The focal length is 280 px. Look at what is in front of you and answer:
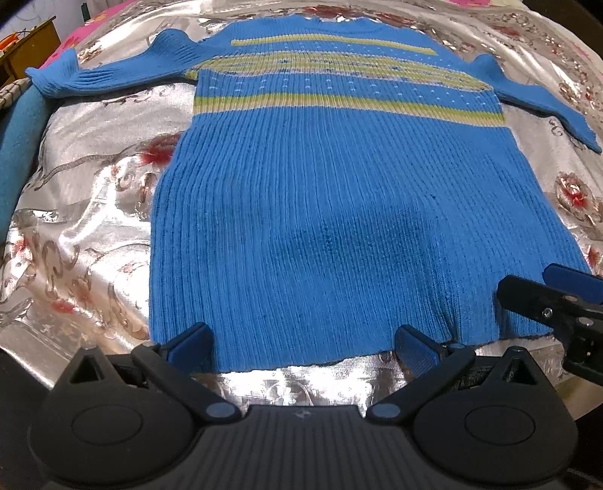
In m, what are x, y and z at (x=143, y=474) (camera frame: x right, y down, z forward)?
(-0.030, 0.039, 0.035)

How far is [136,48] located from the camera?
27.1 centimetres

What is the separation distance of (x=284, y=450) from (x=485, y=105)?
33.3cm

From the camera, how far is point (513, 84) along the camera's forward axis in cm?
25.4

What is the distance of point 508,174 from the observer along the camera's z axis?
183 mm

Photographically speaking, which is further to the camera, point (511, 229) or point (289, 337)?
point (511, 229)

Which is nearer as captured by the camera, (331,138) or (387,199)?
(387,199)

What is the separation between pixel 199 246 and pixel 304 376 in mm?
91

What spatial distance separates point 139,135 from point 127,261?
11.9 centimetres

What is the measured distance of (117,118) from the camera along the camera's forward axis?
20.5cm

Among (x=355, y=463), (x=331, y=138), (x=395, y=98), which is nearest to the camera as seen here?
(x=355, y=463)

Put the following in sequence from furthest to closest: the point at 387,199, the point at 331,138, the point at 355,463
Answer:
the point at 331,138 > the point at 387,199 > the point at 355,463

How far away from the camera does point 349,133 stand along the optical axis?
0.19 m

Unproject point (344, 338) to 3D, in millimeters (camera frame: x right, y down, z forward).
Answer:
(21, 37, 137)

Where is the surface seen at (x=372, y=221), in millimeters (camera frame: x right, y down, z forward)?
(38, -23, 151)

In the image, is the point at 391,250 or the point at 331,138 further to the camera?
the point at 331,138

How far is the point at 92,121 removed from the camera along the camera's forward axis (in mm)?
201

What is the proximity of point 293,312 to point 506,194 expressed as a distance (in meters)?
0.19

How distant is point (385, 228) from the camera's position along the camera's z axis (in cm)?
14.9

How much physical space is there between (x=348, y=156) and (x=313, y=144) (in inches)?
1.03

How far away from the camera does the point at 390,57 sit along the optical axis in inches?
10.07

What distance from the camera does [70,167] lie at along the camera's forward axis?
0.571ft

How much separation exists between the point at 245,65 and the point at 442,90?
207mm
